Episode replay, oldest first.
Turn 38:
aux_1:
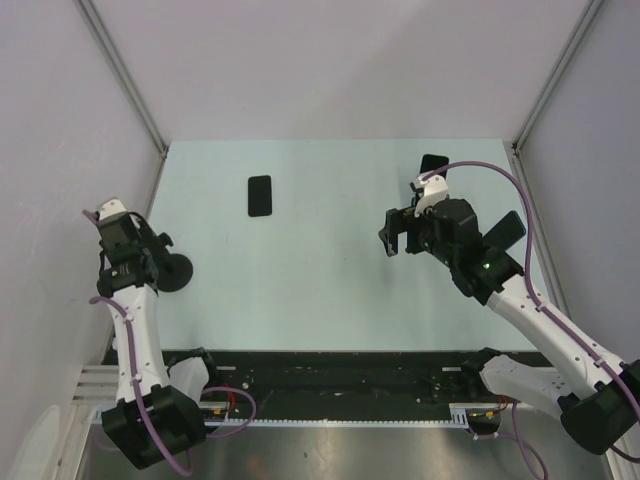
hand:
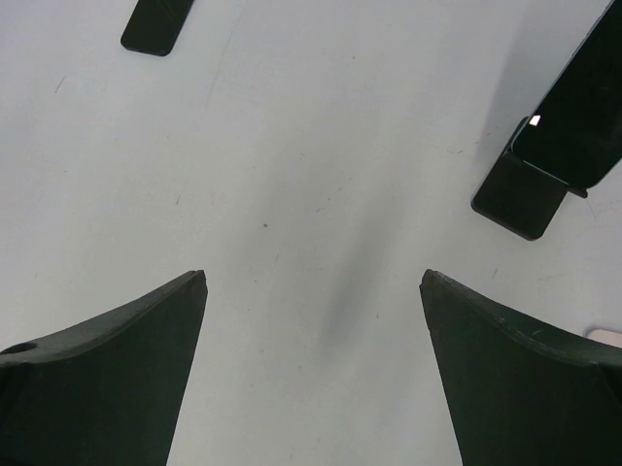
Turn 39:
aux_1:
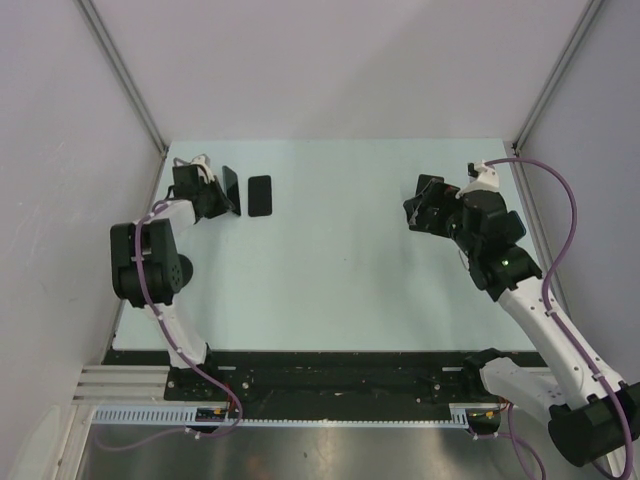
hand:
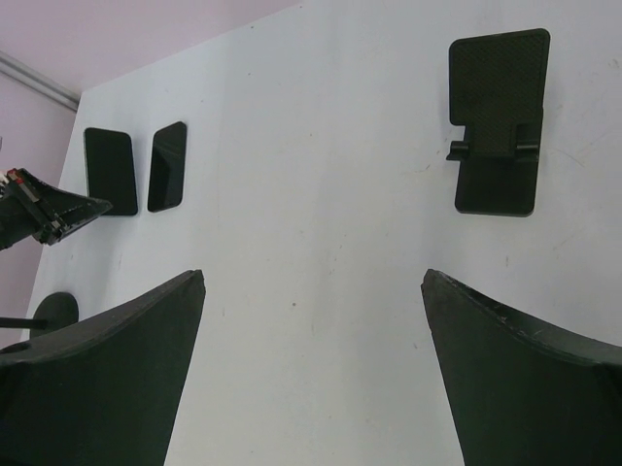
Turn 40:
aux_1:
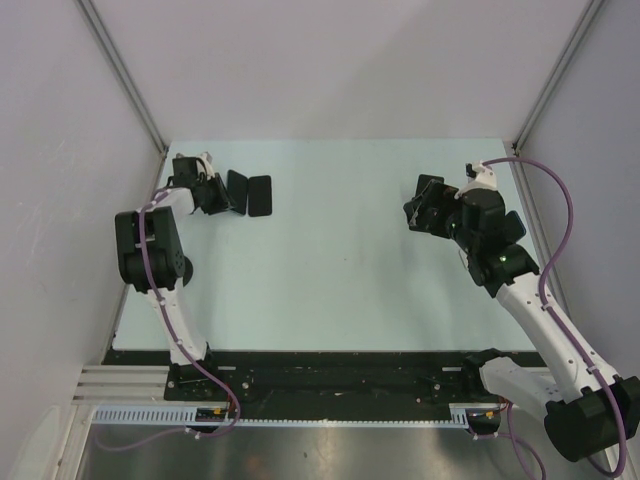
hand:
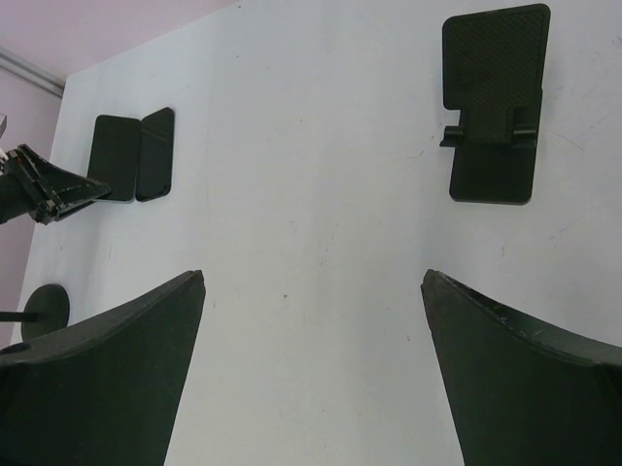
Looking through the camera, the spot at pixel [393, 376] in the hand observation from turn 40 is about 0.360 meters away.
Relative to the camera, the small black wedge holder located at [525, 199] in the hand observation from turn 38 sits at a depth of 0.363 meters.
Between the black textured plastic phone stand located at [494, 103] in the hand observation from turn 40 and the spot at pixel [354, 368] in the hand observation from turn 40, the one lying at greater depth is the spot at pixel [354, 368] in the hand observation from turn 40.
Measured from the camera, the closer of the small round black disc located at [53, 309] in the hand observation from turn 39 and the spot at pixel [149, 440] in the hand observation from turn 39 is the spot at pixel [149, 440] in the hand observation from turn 39.
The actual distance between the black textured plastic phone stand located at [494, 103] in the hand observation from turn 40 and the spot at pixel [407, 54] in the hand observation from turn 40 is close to 0.186 meters.
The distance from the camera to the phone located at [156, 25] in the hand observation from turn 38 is 0.480 meters.
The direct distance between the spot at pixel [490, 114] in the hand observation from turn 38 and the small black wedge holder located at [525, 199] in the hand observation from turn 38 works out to 0.101 meters.
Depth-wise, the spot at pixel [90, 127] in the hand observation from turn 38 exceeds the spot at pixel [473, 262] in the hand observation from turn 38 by 0.097 meters.
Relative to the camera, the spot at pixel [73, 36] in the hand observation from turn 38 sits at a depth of 0.500 meters.
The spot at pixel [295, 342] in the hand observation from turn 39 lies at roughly 0.431 meters from the camera.
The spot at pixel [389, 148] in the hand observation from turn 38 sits 0.403 meters from the camera.
